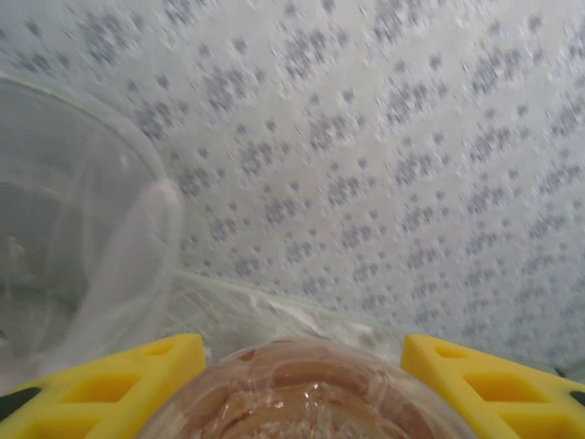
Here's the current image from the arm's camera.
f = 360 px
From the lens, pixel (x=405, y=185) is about 17.5 in away.
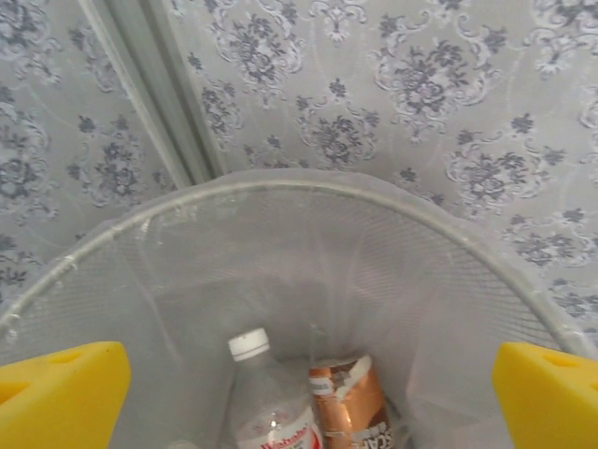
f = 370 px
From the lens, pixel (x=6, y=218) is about 8.6 in away.
